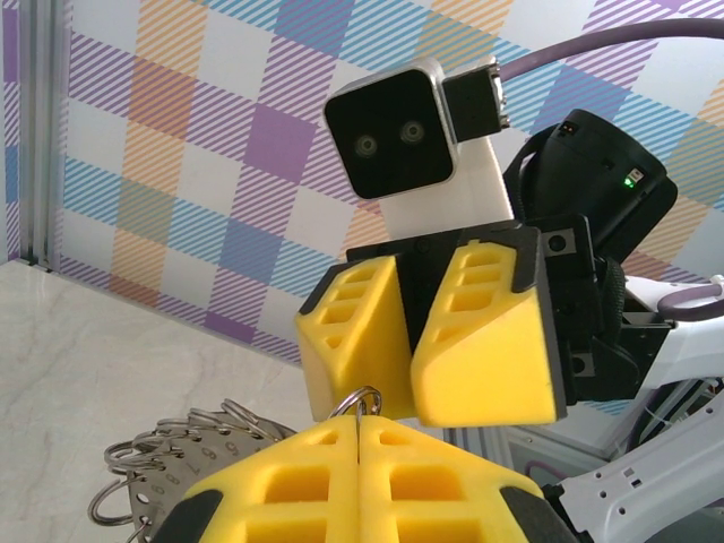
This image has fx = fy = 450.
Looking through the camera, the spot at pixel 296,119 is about 60 centimetres away.
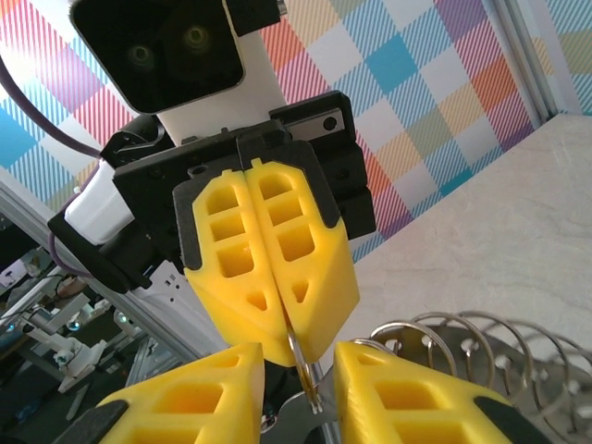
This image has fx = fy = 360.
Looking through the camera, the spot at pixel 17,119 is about 68 centimetres away.
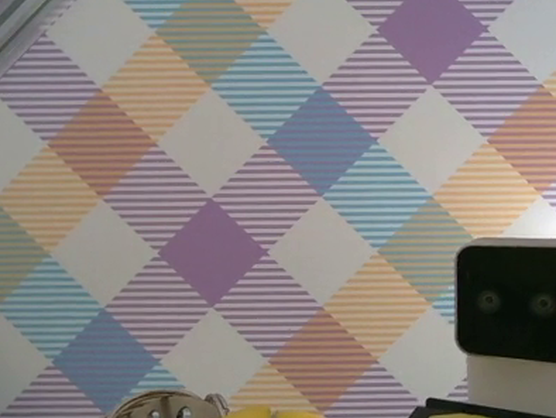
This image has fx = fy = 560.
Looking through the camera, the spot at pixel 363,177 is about 63 centimetres away.
